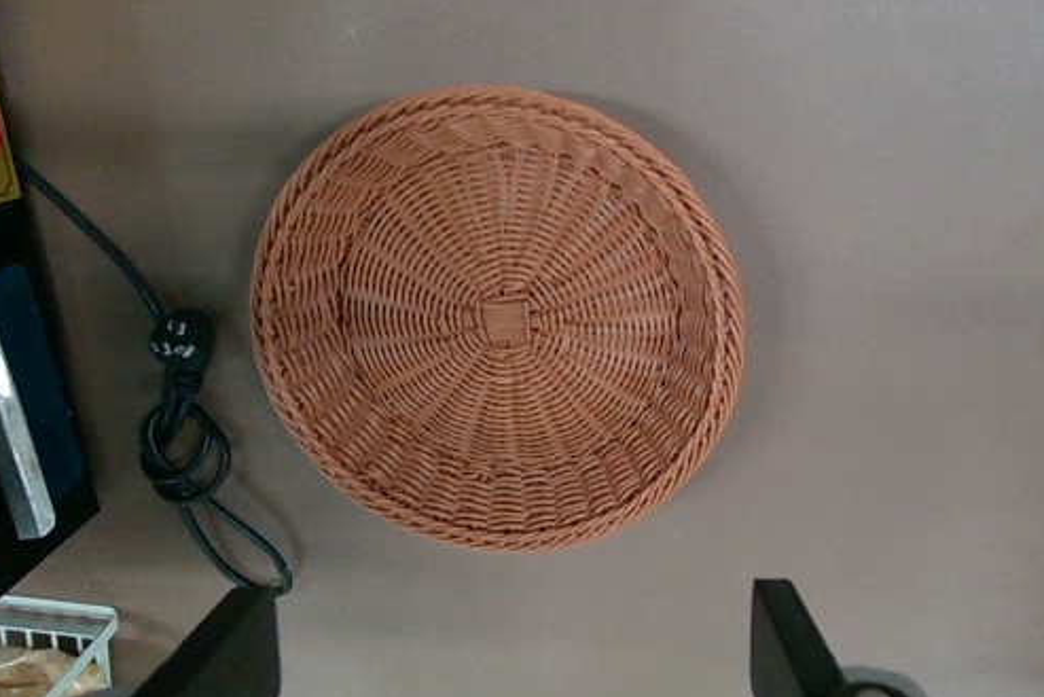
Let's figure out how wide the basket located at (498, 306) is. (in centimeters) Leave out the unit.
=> 28.7
